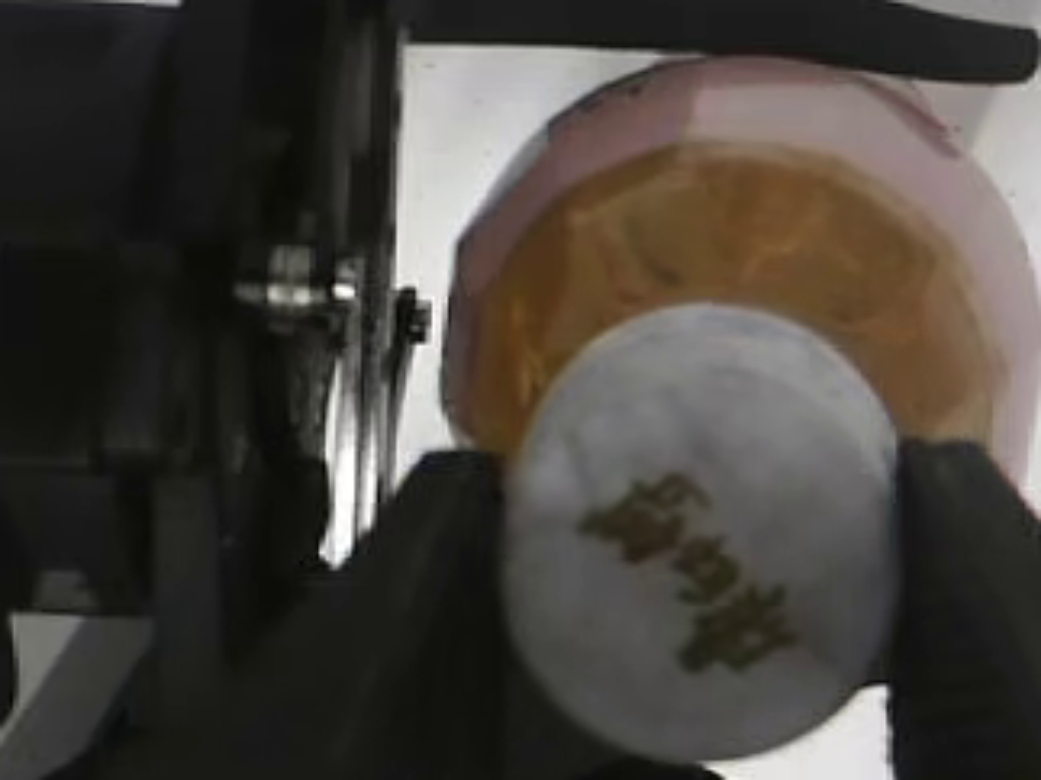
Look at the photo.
**Question:** 4 centimeters: is the round grey-white cap wider than that?
**Answer:** no

**Question:** What's the camera's distance to the round grey-white cap? Measure in centimetres.
**Answer:** 10.6 centimeters

